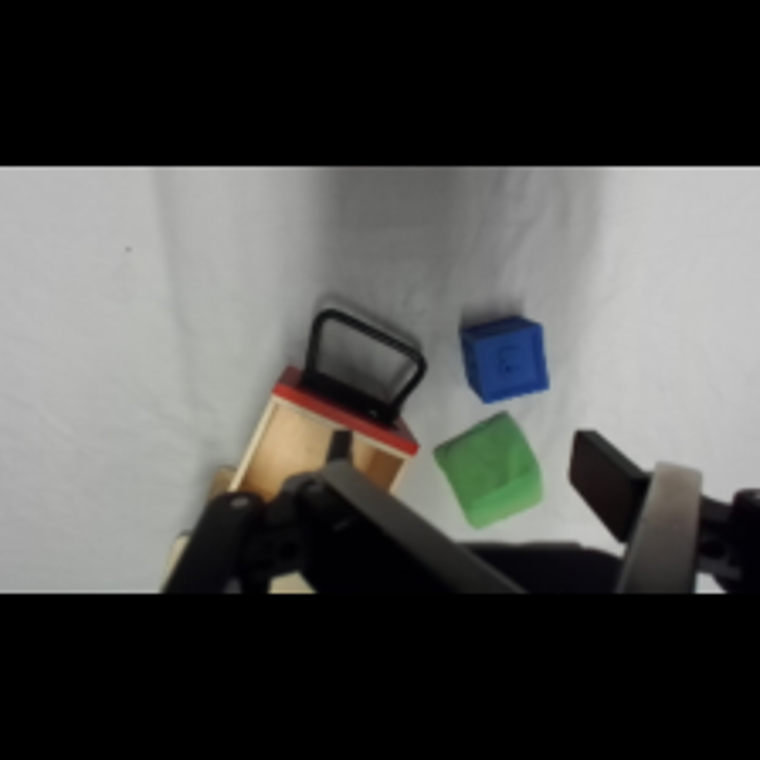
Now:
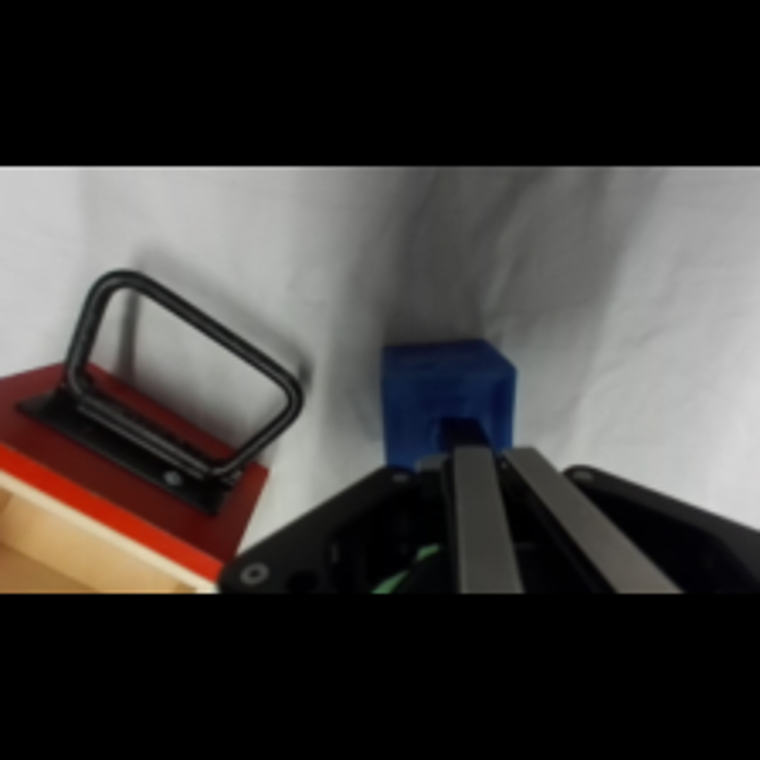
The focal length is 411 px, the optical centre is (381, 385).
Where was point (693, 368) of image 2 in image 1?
[640, 312]
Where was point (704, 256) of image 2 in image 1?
[632, 249]
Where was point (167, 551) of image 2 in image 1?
[387, 442]
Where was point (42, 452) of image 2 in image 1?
[321, 402]
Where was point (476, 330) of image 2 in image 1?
[511, 311]
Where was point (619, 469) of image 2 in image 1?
[608, 381]
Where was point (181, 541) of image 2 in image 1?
[392, 436]
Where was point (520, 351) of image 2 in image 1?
[538, 319]
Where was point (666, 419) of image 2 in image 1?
[630, 345]
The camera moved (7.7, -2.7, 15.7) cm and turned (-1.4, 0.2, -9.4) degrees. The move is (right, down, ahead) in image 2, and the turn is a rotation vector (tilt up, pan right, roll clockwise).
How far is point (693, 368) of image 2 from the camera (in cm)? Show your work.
Same point in image 1: (640, 312)
Lens distortion: small
Without the rotation = (640, 312) rotated by (1.4, -0.2, 9.4) degrees = (648, 345)
Shift in x = 648 − 693 = -45 px
Pixels from centre = 648 − 381 = 267 px
Depth = (focal length × move right − pixels from centre × move ahead) / shift = (411 × 7.7 − 267 × 15.7) / (-45) = (3164.7 − 4191.9) / (-45) = -1027.2 / (-45) = 22.8 cm
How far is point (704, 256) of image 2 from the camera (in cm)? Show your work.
Same point in image 1: (632, 249)
Lens distortion: small
Without the rotation = (632, 249) rotated by (1.4, -0.2, 9.4) degrees = (652, 281)
Shift in x = 652 − 704 = -52 px
Pixels from centre = 652 − 381 = 271 px
Depth = (focal length × move right − pixels from centre × move ahead) / shift = (411 × 7.7 − 271 × 15.7) / (-52) = (3164.7 − 4254.7) / (-52) = -1090 / (-52) = 21.0 cm
